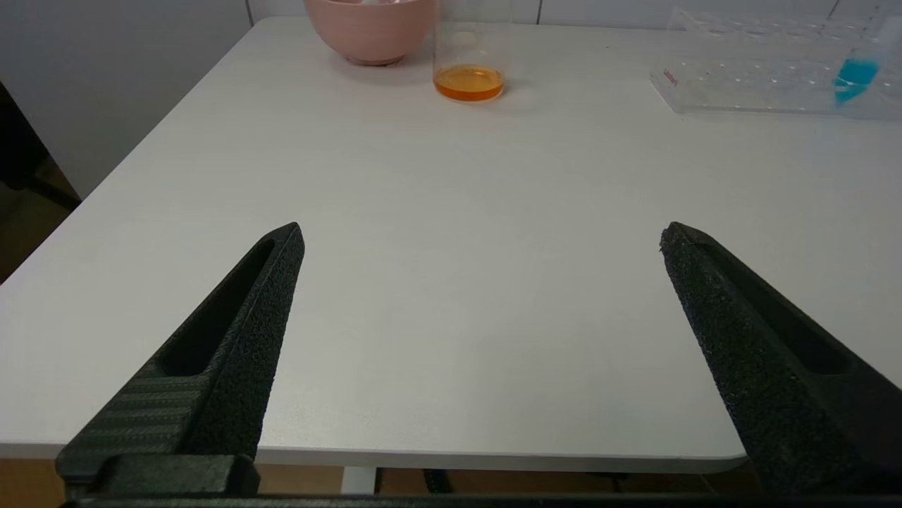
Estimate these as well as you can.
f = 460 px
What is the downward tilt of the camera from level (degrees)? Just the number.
46
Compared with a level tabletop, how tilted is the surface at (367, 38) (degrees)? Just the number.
67
